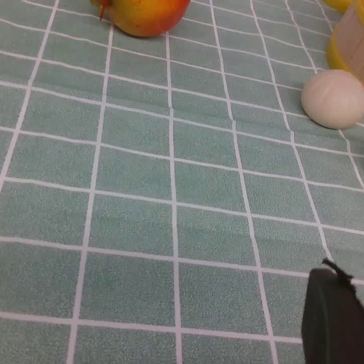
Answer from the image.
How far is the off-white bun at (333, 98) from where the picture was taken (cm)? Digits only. 35.6
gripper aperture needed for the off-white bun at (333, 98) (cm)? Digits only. 5.1
